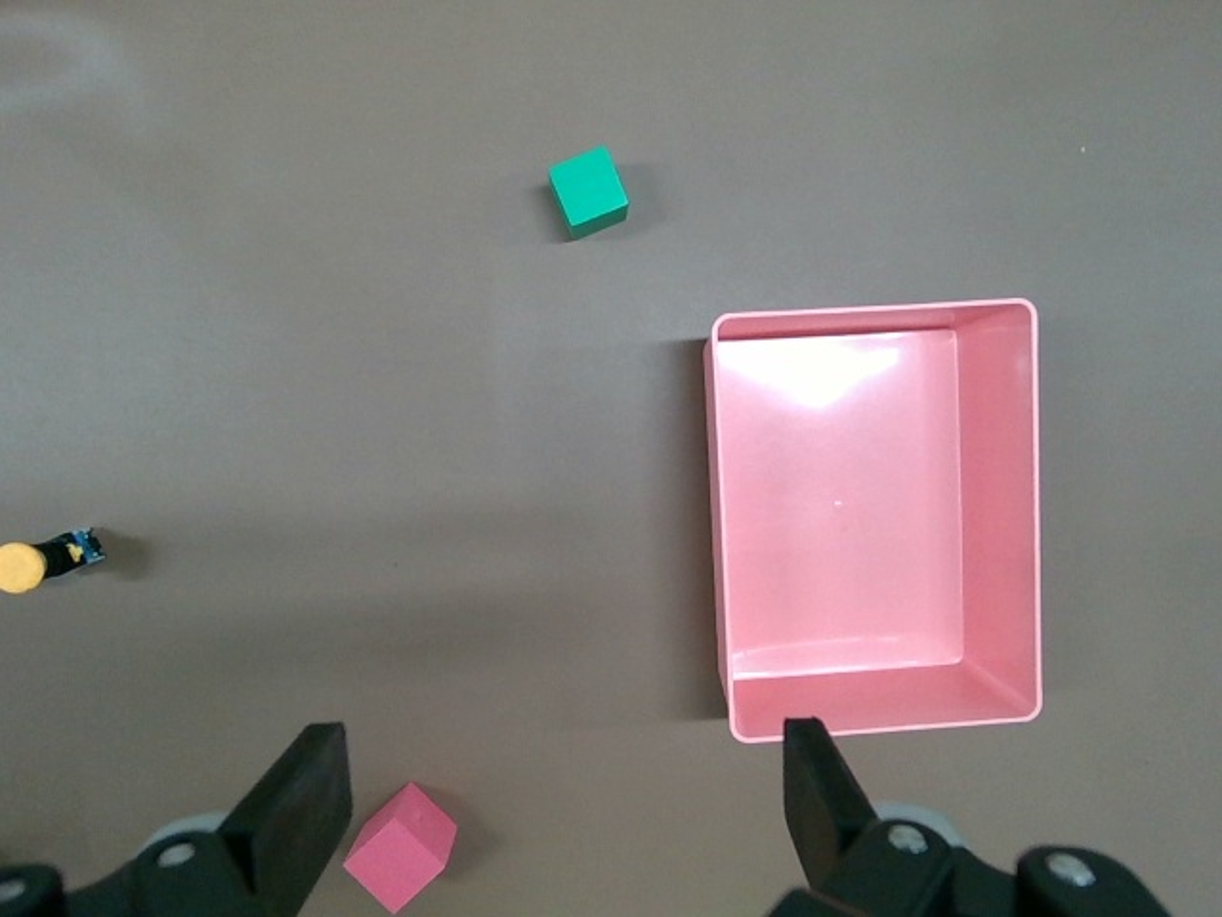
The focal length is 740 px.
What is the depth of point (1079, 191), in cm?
62.4
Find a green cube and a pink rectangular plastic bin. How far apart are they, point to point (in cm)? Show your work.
Green cube: at (592, 199), depth ≈ 57.3 cm
Pink rectangular plastic bin: at (875, 430), depth ≈ 63.8 cm
Difference across the image ≈ 30.0 cm
Depth difference = 63.8 - 57.3 = 6.5 cm
Straight-line distance = √(difference across the image² + depth difference²) = √(30.0² + 6.5²) = 30.7 cm
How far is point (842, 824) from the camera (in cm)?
11.3
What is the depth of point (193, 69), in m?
0.595
